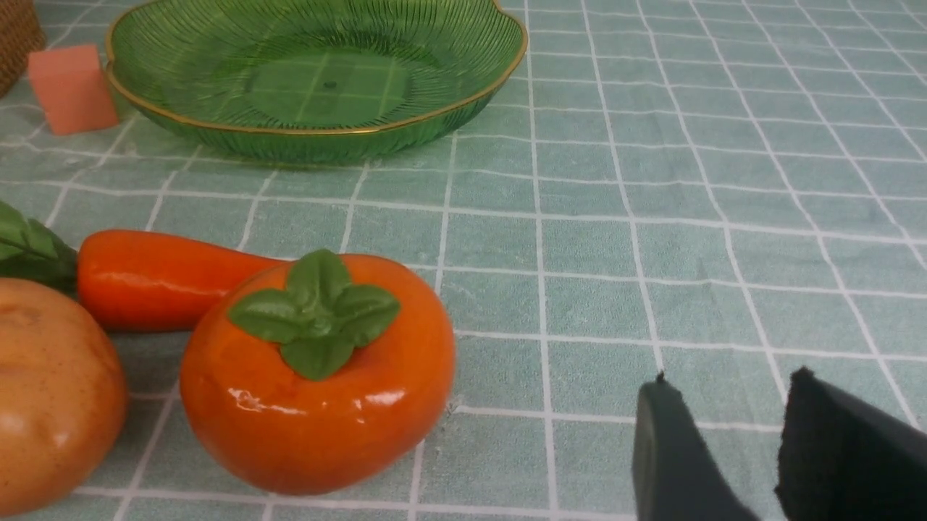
### How wide is the persimmon seen at (318, 383) where the fingers would close on it (m)? Leave out the unit.
0.09

